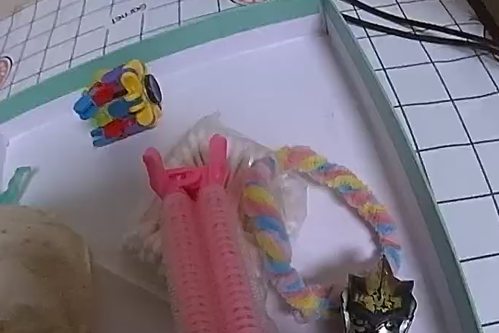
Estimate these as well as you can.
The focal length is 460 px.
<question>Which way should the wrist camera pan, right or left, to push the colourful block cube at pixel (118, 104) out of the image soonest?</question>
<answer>Right.</answer>
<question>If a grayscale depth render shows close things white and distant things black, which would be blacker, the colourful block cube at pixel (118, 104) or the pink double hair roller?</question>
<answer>The colourful block cube.</answer>
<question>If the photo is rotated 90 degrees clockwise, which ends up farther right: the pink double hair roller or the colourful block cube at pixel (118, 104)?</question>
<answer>The colourful block cube.</answer>
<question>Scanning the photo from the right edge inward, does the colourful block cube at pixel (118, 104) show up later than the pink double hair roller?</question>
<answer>Yes.</answer>
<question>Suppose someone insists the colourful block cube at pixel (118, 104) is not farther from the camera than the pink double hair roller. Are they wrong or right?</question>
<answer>Wrong.</answer>
